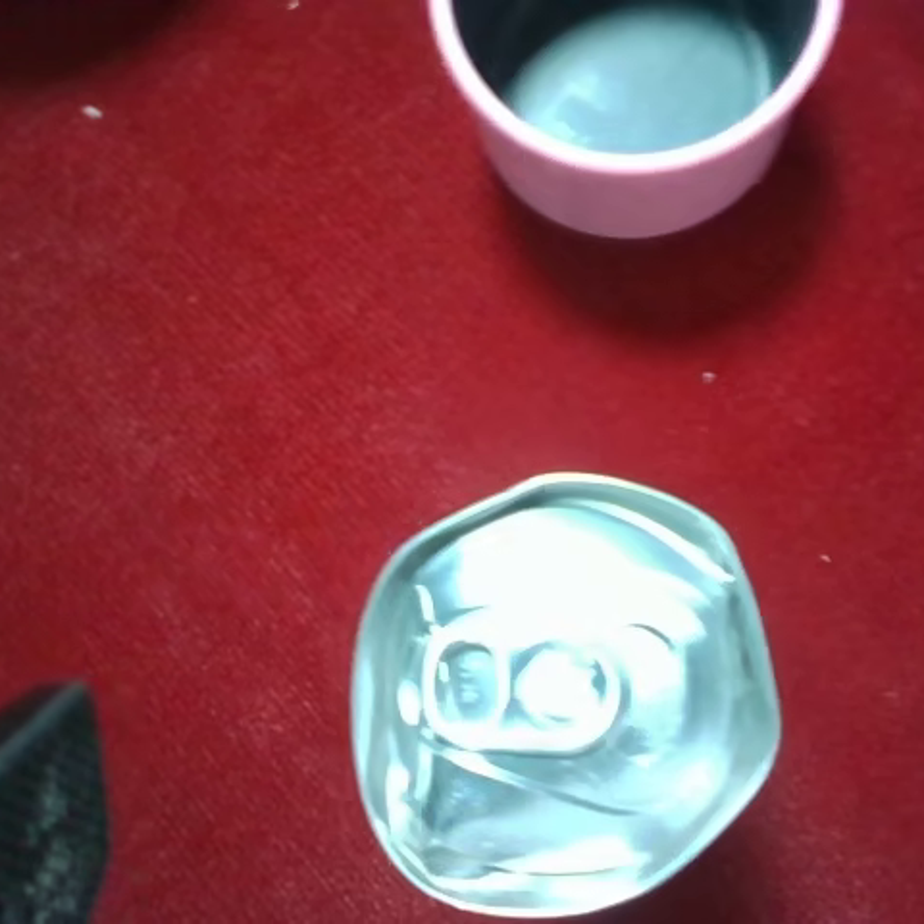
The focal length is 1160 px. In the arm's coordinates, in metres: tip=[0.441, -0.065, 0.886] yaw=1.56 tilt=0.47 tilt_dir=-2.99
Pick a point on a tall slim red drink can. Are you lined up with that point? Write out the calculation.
Tall slim red drink can: at (563, 715)
Spot straight below the gripper: (563, 736)
Offset right in the image: about 0.000 m
Offset up in the image: about 0.003 m
Image right, in the arm's axes = (cos(yaw), sin(yaw)) = (cos(1.56), sin(1.56)) = (0.011, 1.000)
Image up, in the arm's axes = (-sin(yaw), cos(yaw)) = (-1.000, 0.011)
Move = offset right * image right + offset up * image up = 0.000 * (0.011, 1.000) + 0.003 * (-1.000, 0.011) = (-0.003, 0.000) m
Target = tip + move = (0.441, -0.065) + (-0.003, 0.000) = (0.438, -0.065) m
Distance to move = sqrt((-0.003)^2 + 0.000^2) = 0.003 m
Lined up (within 0.02 m)? 0.003 < 0.02, so yes
